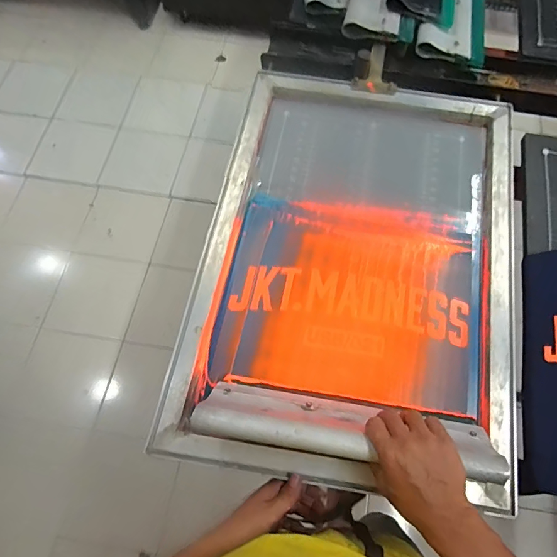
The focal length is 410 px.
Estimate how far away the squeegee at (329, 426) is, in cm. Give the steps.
Edge pixels: (196, 404), (506, 459)
Real span ≈ 37.0 cm
Span in the image = sqrt((506 - 196)^2 + (459 - 404)^2) = 315 px
Depth = focal length * real span / span in the image = 410 * 37.0 / 315 = 48.2 cm
